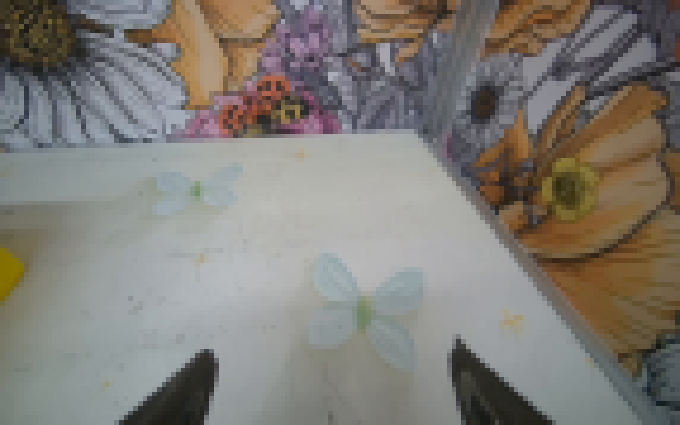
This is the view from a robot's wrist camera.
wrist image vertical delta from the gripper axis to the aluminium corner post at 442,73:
up by 11.7 centimetres
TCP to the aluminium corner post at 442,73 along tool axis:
39.2 centimetres
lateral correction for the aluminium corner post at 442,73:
right
